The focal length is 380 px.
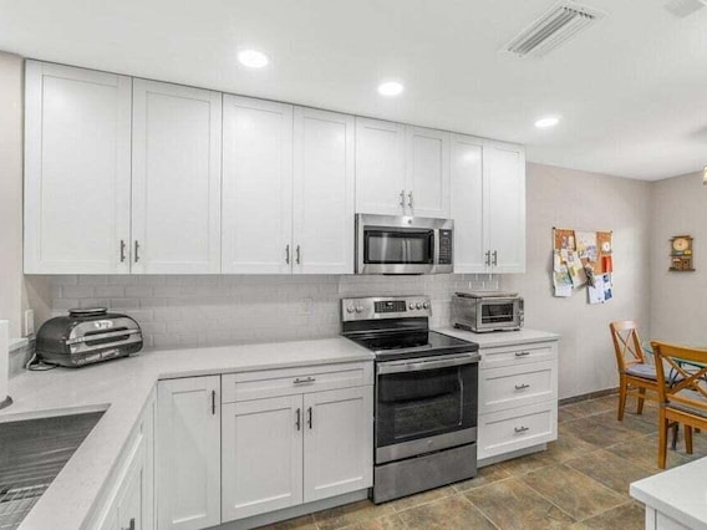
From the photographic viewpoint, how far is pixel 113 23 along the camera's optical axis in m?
1.69

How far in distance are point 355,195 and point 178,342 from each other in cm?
153

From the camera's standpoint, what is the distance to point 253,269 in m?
2.41

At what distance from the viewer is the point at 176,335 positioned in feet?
8.23

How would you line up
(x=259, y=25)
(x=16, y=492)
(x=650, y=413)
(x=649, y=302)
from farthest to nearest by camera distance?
(x=649, y=302) > (x=650, y=413) > (x=259, y=25) > (x=16, y=492)

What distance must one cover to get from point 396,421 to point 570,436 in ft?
6.51

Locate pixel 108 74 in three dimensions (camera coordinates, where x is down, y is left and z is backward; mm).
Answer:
(-1047, 1340, -2106)

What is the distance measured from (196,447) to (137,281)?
42.9 inches

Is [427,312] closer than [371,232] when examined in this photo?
No

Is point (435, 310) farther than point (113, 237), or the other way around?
point (435, 310)

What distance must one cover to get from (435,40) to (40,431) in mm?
2286

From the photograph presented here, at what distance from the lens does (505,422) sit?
284 centimetres

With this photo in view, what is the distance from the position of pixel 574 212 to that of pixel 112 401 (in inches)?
172

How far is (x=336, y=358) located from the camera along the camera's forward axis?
2274mm

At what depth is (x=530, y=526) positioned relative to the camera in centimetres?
220

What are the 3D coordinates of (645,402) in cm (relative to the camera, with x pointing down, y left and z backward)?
(150, -318, -417)

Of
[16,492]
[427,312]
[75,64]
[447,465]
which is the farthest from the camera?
[427,312]

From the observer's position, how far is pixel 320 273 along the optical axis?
258 cm

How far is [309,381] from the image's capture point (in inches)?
87.5

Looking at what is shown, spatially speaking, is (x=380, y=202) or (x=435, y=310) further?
(x=435, y=310)

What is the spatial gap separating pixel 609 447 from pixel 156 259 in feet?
12.2

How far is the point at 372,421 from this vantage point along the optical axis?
2359 millimetres

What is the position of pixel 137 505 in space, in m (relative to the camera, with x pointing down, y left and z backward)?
(0.90, 0.81, -1.43)
